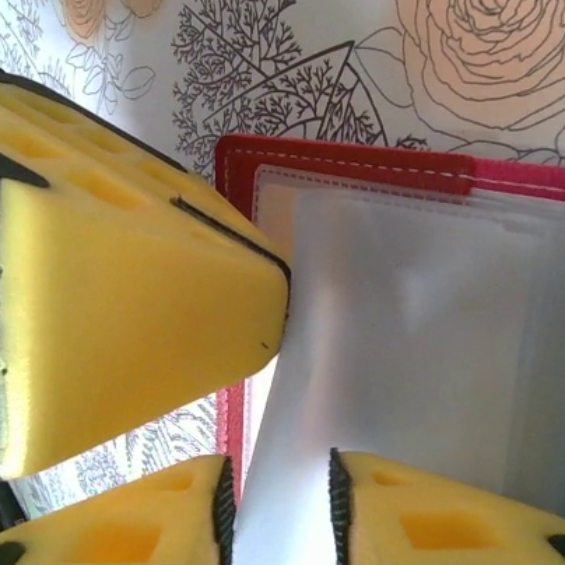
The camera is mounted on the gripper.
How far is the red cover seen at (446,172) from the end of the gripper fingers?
57 mm
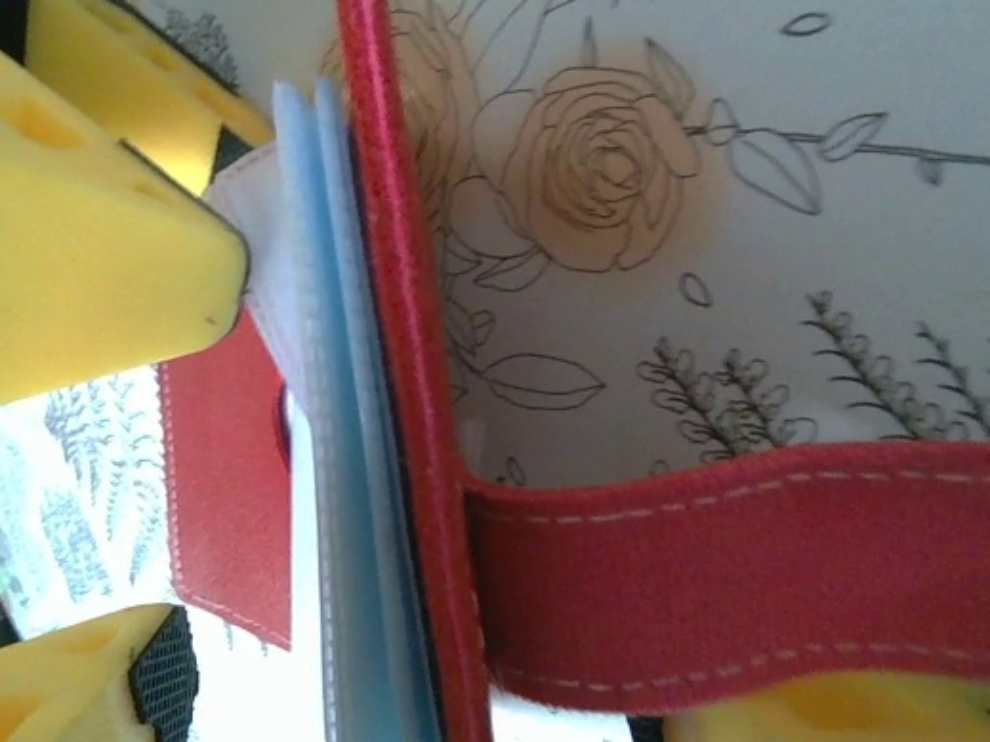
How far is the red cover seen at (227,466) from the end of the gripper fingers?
79 mm
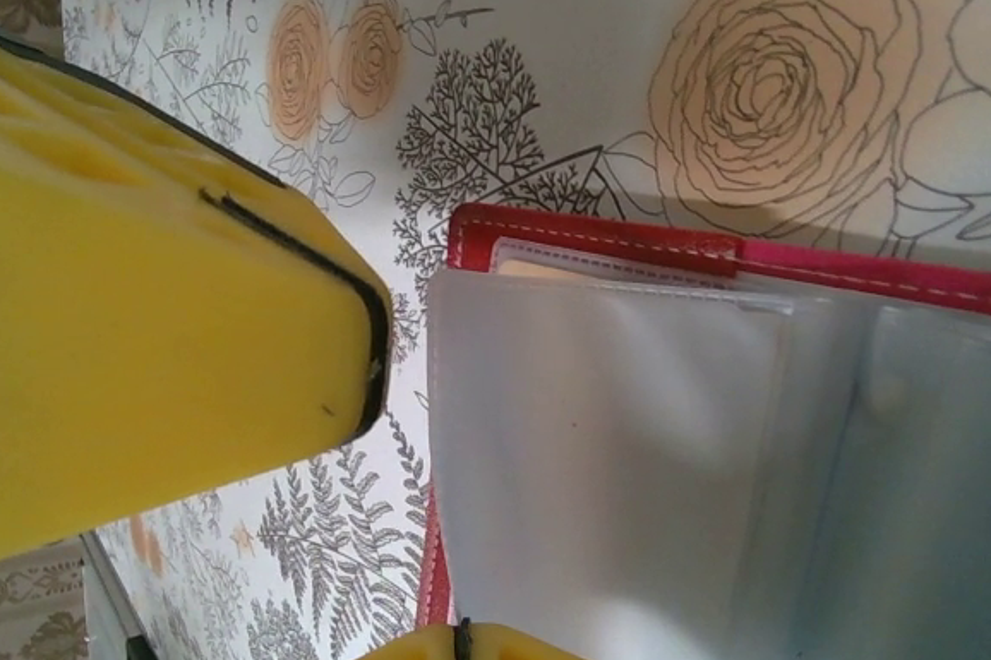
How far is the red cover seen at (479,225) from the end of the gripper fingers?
82 mm
